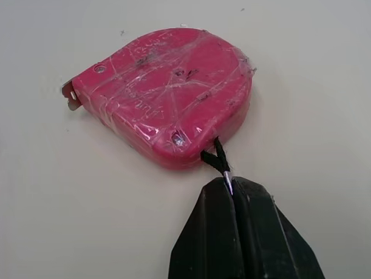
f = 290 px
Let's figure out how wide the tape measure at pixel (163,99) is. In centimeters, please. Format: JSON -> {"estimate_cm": 6.2}
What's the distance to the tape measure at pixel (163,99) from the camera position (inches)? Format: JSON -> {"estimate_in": 4.3}
